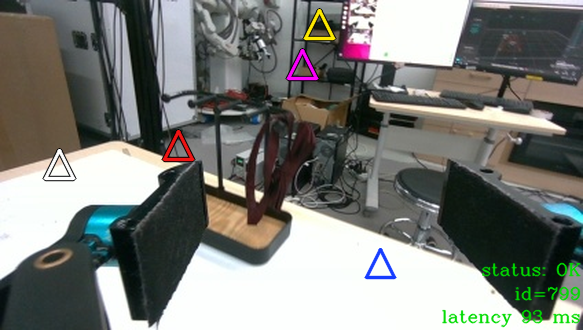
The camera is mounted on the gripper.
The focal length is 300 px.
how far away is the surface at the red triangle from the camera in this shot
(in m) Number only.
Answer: 2.48
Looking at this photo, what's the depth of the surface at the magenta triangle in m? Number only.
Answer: 3.41
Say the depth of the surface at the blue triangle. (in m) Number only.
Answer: 0.42
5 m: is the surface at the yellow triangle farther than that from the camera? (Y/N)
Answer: N
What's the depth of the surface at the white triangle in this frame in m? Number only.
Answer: 0.64
